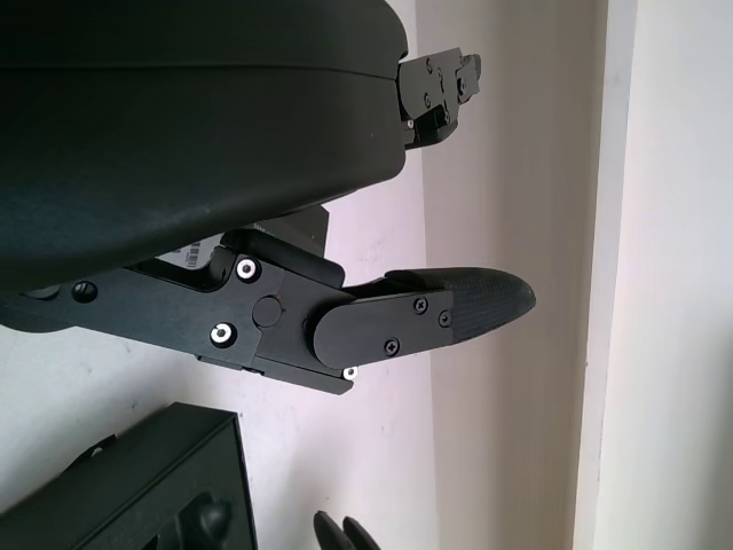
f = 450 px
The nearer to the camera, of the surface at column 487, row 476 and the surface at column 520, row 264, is the surface at column 520, row 264.
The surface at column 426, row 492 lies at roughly 0.530 metres from the camera.
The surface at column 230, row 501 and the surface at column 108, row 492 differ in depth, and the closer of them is the surface at column 108, row 492.
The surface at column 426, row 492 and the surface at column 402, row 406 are 0.159 metres apart.
